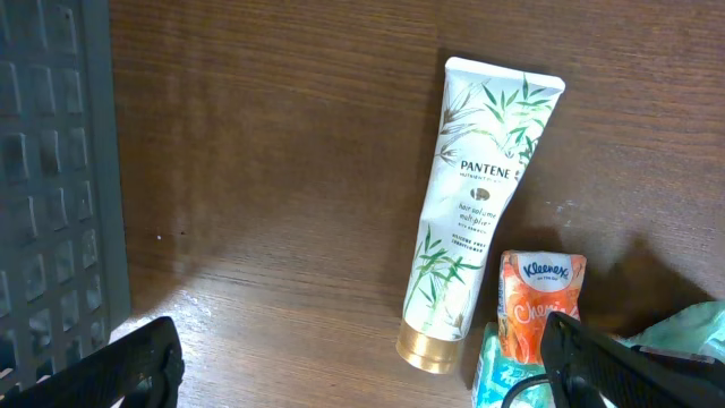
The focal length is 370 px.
Which image half, left or right, should the arm drop a lid in so it is on the other side from the orange tissue pack?
left
Turn the image a quarter turn anticlockwise: which of the orange tissue pack or the Pantene tube is then nearer the left-hand edge?
the Pantene tube
With columns numbered from the right edge, is the column shift that would bring the Pantene tube to the centre negative or positive?
positive
To push the orange tissue pack off the nearer of the photo's left and right edges, which side of it do I poke, left or right?
left
Which image half, left or right, should the arm drop a lid in so it is on the other side from the Pantene tube?
left
